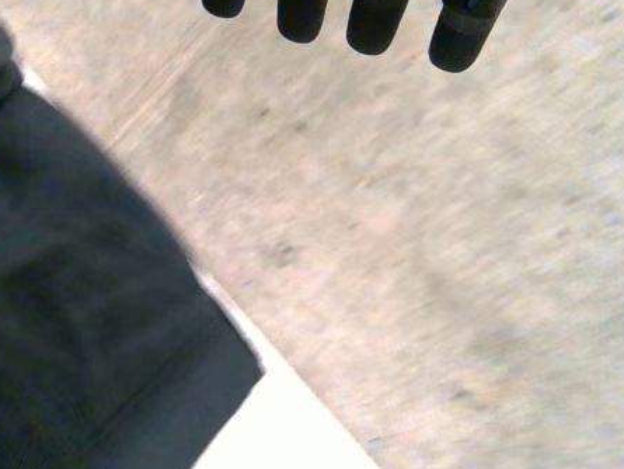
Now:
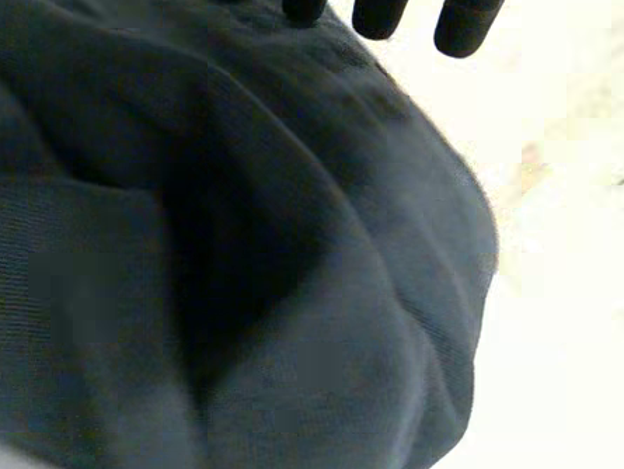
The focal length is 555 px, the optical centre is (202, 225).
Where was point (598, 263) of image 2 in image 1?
[246, 200]
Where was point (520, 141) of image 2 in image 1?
[174, 72]
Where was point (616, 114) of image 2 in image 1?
[256, 42]
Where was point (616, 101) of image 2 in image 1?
[255, 28]
